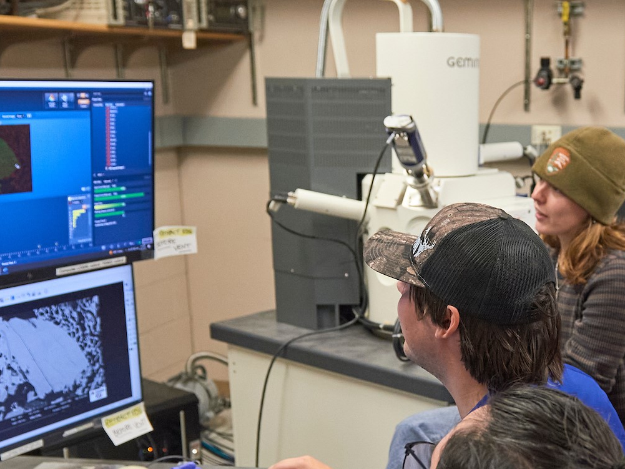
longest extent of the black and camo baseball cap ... 0.29 meters
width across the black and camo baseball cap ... 0.17 meters
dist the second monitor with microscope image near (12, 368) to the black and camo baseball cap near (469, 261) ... 0.81 meters
